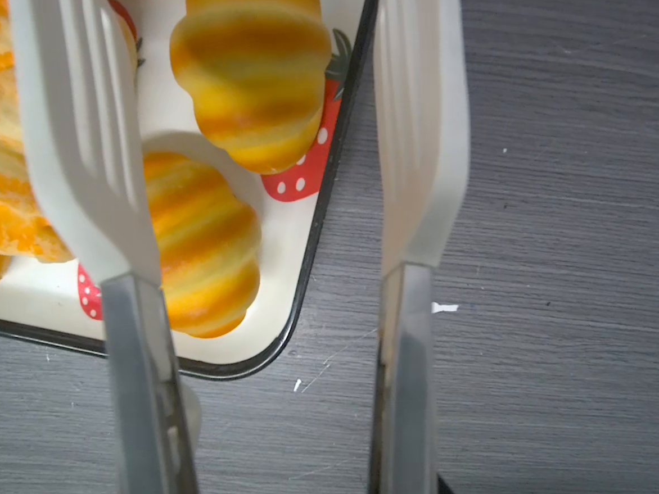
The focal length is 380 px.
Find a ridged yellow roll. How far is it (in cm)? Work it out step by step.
Pixel: (251, 39)
Edge pixels: (171, 37), (328, 62)
Apparent span = sqrt((328 - 171)^2 + (62 - 37)^2) = 159 px
Real span: about 6.6 cm
Depth = focal length * real span / apparent span = 380 * 6.6 / 159 = 15.8 cm
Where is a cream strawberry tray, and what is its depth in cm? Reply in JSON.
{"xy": [40, 306], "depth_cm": 21.0}
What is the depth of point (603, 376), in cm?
24.1
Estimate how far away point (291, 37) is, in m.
0.149
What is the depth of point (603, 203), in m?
0.214
